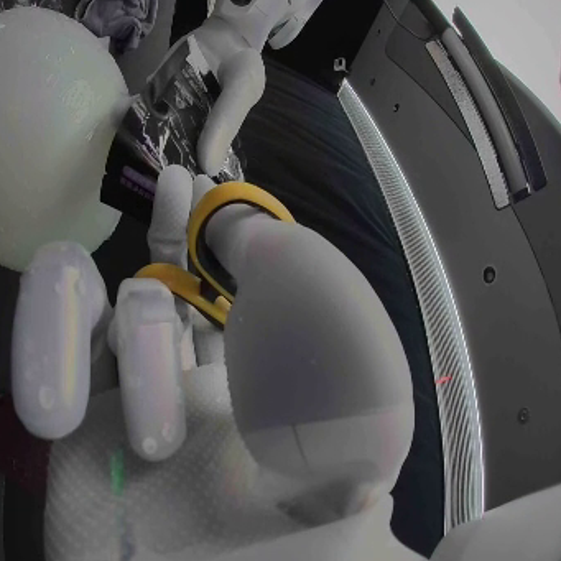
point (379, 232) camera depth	1.43 m
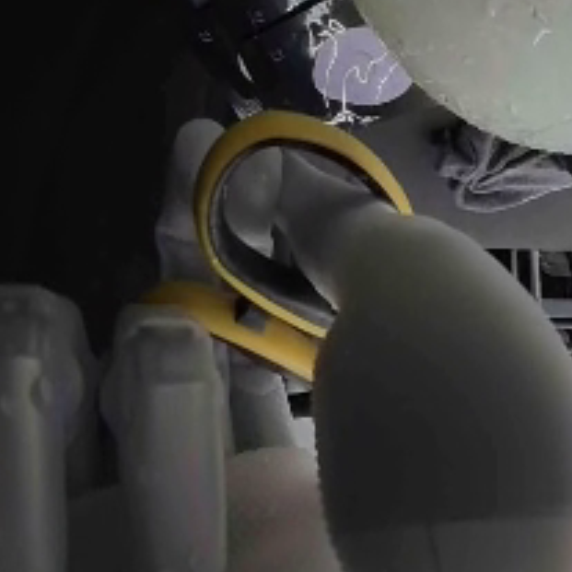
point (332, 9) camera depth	0.23 m
